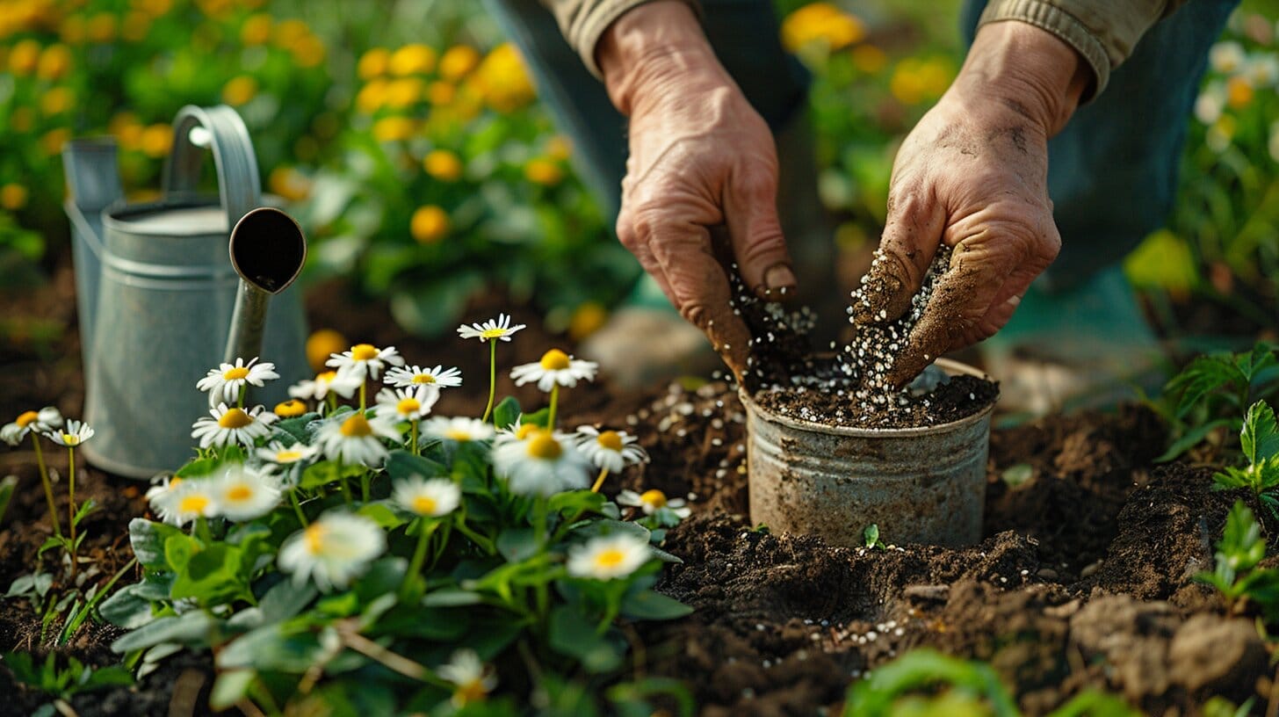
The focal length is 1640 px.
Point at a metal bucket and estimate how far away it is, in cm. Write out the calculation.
Location: (869, 476)
Endpoints: (751, 474), (984, 479)
Apparent size = √((984 − 751)² + (479 − 474)²) = 233 px
Physical size ≈ 14.8 cm
Distance from the camera = focal length × physical size / apparent size = 1640 × 14.8 / 233 = 104.2 cm
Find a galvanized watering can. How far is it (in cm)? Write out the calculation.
Location: (178, 291)
Endpoints: (148, 475), (206, 109)
Apparent size = √((206 − 148)² + (475 − 109)²) = 371 px
Physical size ≈ 27.0 cm
Distance from the camera = focal length × physical size / apparent size = 1640 × 27.0 / 371 = 119.4 cm
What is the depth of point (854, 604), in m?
0.98
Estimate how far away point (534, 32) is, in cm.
140.1
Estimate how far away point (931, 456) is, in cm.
102.6
